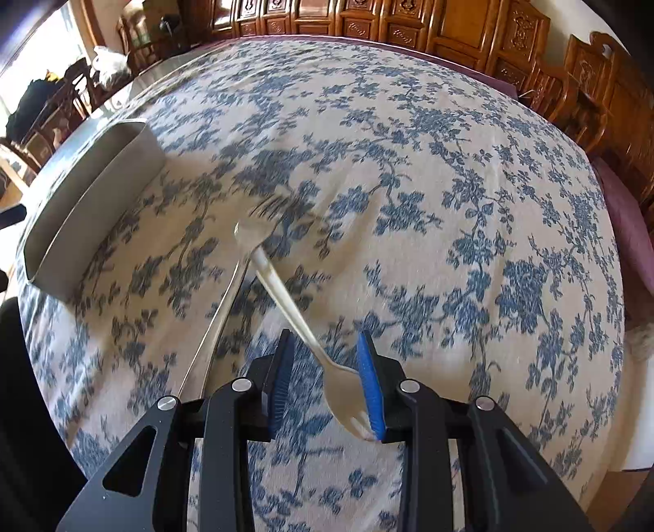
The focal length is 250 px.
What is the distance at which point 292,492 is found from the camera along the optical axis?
0.10 meters

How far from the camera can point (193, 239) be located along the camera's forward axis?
17.3 cm

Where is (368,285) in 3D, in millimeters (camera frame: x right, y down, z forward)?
(27, 6, 155)

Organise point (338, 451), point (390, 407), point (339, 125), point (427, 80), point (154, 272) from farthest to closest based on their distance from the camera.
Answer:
1. point (427, 80)
2. point (339, 125)
3. point (154, 272)
4. point (338, 451)
5. point (390, 407)

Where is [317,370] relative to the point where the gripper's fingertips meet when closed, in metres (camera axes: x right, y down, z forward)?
(-0.006, 0.016, 0.005)

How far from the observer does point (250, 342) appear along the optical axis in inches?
5.59

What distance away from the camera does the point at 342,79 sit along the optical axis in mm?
282

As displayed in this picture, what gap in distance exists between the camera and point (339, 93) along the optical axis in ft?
0.86

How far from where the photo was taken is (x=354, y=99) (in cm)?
25.2

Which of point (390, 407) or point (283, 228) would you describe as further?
point (283, 228)

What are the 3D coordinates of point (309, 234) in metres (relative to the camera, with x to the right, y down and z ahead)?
(-0.011, -0.028, 0.171)

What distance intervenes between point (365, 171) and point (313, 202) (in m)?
0.05

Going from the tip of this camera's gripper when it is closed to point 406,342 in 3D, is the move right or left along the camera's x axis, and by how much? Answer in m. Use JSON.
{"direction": "right", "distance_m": 0.046}

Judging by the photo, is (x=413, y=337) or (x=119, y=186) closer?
(x=413, y=337)

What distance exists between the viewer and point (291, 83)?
0.28 meters

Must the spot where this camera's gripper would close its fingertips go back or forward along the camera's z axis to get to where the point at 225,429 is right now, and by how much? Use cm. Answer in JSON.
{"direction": "back", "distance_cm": 7.3}

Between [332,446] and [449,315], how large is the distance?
0.10m

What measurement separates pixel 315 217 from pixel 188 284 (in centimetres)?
10.3

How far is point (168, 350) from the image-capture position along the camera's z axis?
0.456 feet

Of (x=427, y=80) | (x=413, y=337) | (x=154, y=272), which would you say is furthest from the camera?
(x=427, y=80)

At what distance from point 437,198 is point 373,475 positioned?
201mm

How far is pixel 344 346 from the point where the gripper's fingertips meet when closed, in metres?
0.01

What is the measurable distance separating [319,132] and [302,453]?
262 mm

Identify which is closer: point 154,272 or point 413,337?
point 413,337

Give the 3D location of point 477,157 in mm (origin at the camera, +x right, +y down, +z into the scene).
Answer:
(160, -125, 208)

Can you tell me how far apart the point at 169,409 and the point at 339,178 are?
0.621 feet

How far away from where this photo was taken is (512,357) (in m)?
0.13
